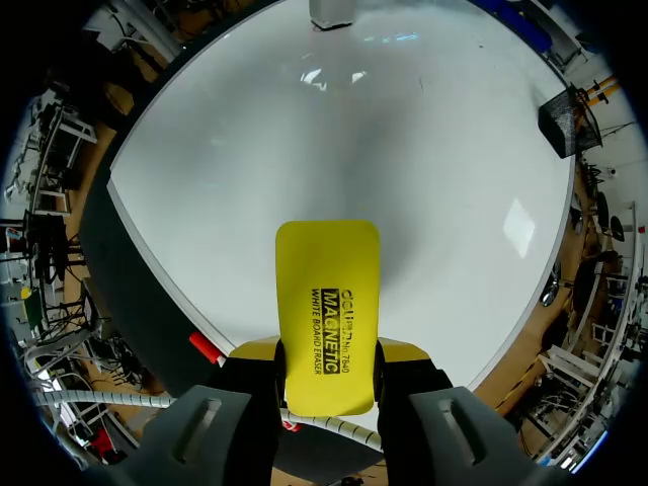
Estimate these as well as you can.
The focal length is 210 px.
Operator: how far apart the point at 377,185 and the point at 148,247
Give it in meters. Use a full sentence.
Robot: As the crow flies, the point at 377,185 to the point at 148,247 is 0.252 meters.
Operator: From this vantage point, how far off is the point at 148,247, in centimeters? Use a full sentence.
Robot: The point at 148,247 has a depth from the camera of 17.9 centimeters.
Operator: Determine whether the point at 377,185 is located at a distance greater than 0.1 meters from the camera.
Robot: yes
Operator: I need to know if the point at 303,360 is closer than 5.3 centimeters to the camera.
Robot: no
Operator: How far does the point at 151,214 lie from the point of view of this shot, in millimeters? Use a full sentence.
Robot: In this image, the depth of the point at 151,214 is roughly 179 millimeters.
